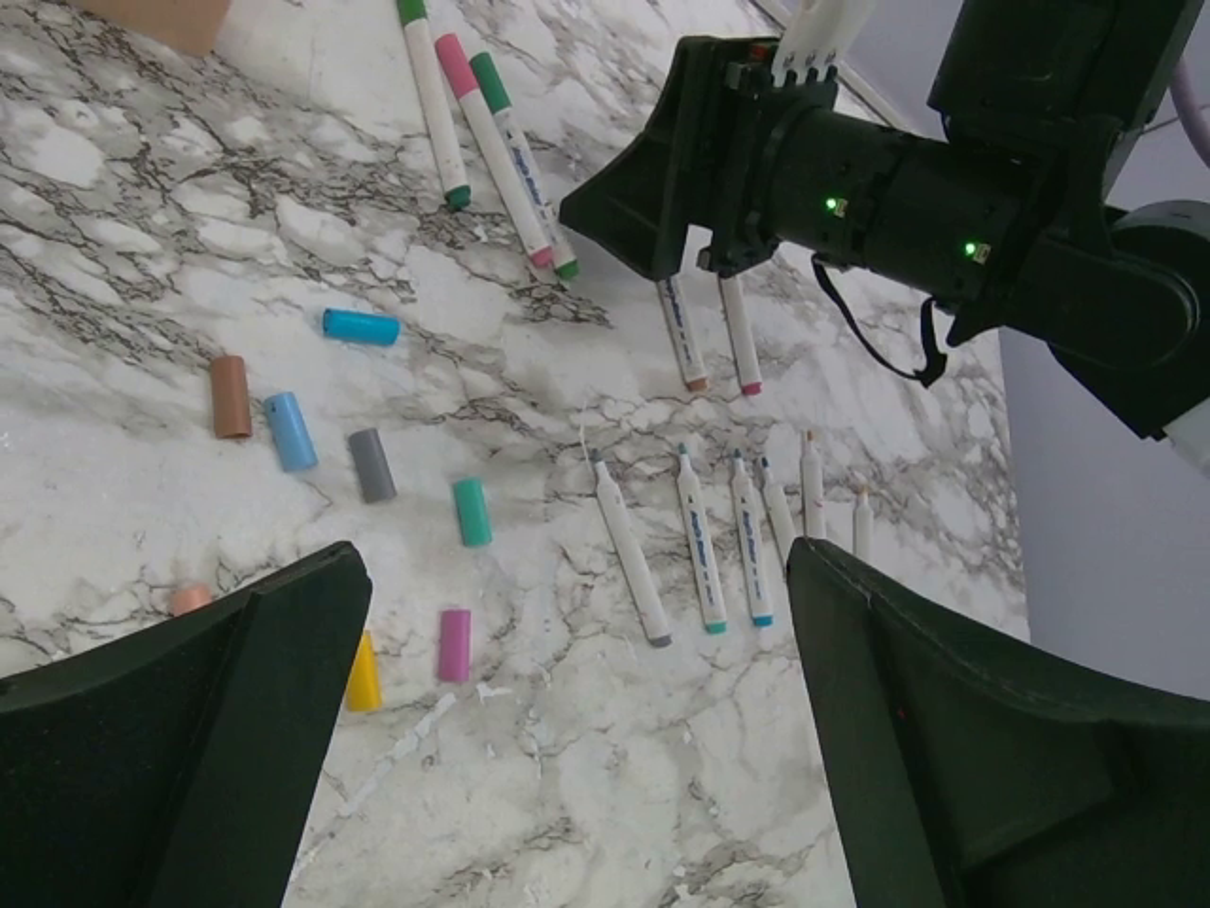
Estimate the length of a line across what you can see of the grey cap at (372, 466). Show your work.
True size ~ 3.0 cm
Edge pixels: (362, 430), (381, 499)
Apparent size = sqrt((381 - 362)**2 + (499 - 430)**2) = 72 px
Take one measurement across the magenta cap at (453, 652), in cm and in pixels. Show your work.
True size ~ 3.0 cm
Edge pixels: (453, 610), (453, 681)
Apparent size = 681 - 610 = 71 px
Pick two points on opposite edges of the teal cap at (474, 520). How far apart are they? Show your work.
True size ~ 3.0 cm
Edge pixels: (467, 480), (479, 545)
Apparent size = sqrt((479 - 467)**2 + (545 - 480)**2) = 66 px
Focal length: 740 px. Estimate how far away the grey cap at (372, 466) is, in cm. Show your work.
Depth = focal length * true size / apparent size = 740 * 3.0 / 72 = 30.8 cm
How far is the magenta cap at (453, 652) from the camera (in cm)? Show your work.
Depth = focal length * true size / apparent size = 740 * 3.0 / 71 = 31.3 cm
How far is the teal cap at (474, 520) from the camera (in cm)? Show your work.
Depth = focal length * true size / apparent size = 740 * 3.0 / 66 = 33.6 cm
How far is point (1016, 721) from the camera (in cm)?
6.9
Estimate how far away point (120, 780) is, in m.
0.073
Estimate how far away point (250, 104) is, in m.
0.309
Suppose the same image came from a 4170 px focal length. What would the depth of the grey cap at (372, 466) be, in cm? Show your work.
Depth = focal length * true size / apparent size = 4170 * 3.0 / 72 = 173.8 cm
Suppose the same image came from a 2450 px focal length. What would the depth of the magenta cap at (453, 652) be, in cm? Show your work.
Depth = focal length * true size / apparent size = 2450 * 3.0 / 71 = 103.5 cm
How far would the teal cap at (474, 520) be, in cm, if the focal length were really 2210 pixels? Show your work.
Depth = focal length * true size / apparent size = 2210 * 3.0 / 66 = 100.5 cm
